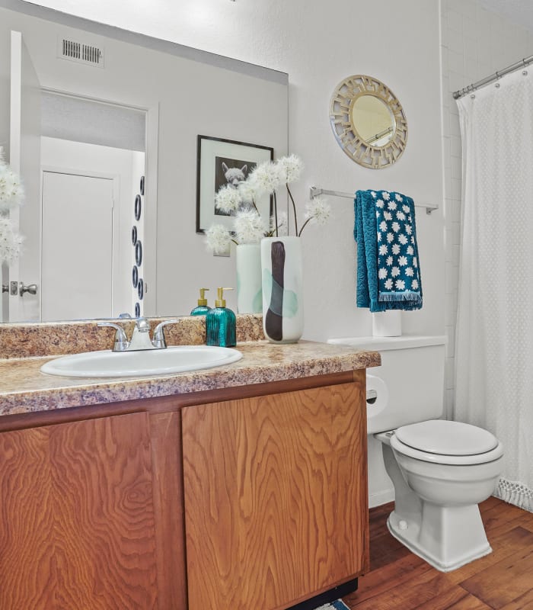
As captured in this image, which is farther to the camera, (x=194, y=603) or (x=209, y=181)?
(x=209, y=181)

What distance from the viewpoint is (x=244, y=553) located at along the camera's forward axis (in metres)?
1.01

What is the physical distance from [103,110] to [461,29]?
1973 millimetres

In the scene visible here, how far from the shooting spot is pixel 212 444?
96cm

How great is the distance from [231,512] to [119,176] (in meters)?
1.03

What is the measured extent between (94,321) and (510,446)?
1849mm

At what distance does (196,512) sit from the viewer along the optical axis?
3.12 ft

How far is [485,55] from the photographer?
2342mm

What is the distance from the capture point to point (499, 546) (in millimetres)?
1591

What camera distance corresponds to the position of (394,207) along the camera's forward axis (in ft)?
6.05

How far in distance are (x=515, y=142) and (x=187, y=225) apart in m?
1.54

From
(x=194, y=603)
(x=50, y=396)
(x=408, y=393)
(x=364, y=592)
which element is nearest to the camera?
(x=50, y=396)

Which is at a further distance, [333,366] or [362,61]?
[362,61]

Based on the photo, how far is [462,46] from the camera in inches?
88.2

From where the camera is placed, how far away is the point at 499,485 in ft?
6.42

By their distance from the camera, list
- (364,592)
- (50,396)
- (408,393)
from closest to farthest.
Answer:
1. (50,396)
2. (364,592)
3. (408,393)

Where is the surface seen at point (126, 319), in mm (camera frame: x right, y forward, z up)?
(-444, 1346, -47)

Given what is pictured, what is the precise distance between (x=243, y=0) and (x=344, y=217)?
0.93 m

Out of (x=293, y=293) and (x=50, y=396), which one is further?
(x=293, y=293)

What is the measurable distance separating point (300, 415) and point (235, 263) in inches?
26.6

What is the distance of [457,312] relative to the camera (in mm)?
2160

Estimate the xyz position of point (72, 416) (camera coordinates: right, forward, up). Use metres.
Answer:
(-0.38, 0.83, -0.22)

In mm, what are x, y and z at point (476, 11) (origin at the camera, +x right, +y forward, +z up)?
(1134, 2287, 1583)
